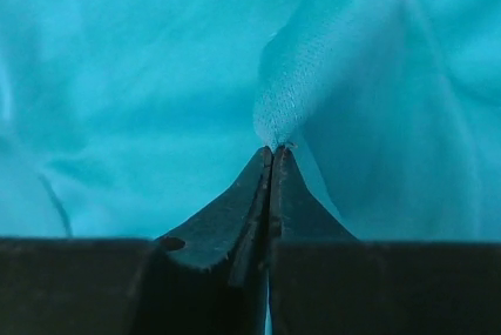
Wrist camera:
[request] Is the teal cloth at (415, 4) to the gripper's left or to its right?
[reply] Right
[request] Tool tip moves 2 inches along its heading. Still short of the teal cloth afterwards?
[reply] Yes
